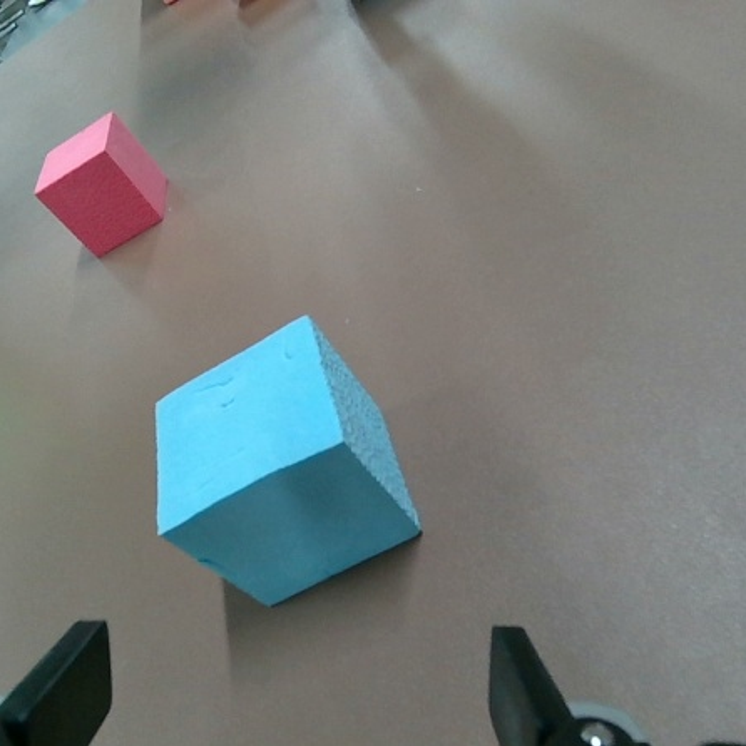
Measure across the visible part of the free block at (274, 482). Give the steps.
True size ≈ 8.1 cm
Endpoints: (217, 367), (323, 580)
Apparent size = √((323 − 217)² + (580 − 367)²) = 238 px
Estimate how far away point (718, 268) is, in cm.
23.0
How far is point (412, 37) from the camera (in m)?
0.453
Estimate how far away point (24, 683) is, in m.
0.120
